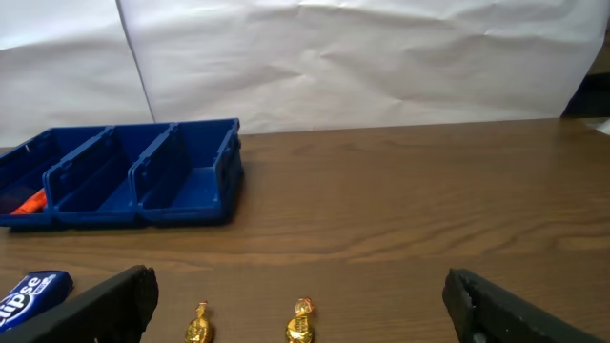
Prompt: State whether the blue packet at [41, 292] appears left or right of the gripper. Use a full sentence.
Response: Horizontally, the blue packet at [41, 292] is offset from the gripper to the left.

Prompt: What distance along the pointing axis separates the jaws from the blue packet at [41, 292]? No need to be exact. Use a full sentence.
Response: Looking down the gripper's axis, the fingertips are behind the blue packet at [41, 292] by 0.12 metres.

